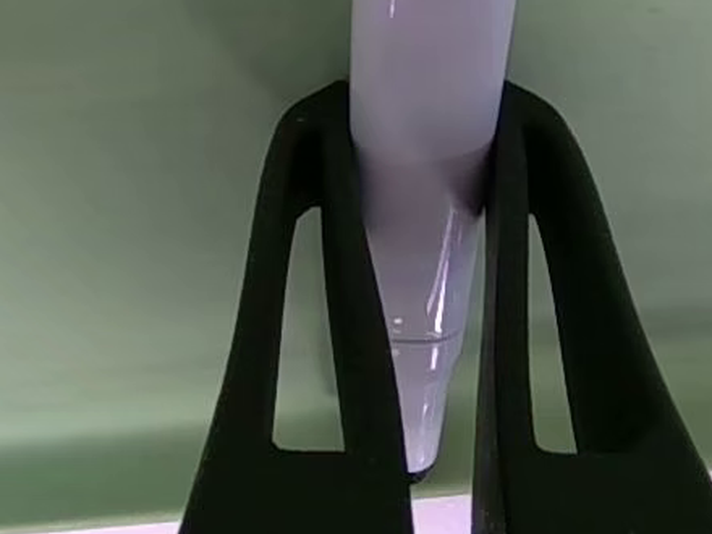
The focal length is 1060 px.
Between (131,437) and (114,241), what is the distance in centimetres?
4.2

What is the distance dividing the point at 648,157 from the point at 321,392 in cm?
6.2

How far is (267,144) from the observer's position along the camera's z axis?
128mm

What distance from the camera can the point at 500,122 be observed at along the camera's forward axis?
119 millimetres

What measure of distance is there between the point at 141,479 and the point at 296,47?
80mm

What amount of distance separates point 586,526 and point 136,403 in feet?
0.31

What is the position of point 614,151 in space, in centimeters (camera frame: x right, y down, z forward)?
(3.2, -1.4, 13.0)

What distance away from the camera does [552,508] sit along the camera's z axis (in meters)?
0.09

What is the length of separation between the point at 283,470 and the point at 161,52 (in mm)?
52

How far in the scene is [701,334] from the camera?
15.6 cm

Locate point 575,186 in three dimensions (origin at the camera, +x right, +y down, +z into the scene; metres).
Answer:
(0.023, -0.009, 0.114)

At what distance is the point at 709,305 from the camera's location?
0.15 m

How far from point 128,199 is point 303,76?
0.097 feet

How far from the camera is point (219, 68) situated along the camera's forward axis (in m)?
0.12

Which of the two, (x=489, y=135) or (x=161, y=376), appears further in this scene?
(x=161, y=376)

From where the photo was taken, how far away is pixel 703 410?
0.527 feet

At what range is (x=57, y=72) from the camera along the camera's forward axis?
0.391ft

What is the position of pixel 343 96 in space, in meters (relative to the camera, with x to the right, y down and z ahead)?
(-0.001, -0.020, 0.121)

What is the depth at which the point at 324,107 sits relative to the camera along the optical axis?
12.1 centimetres
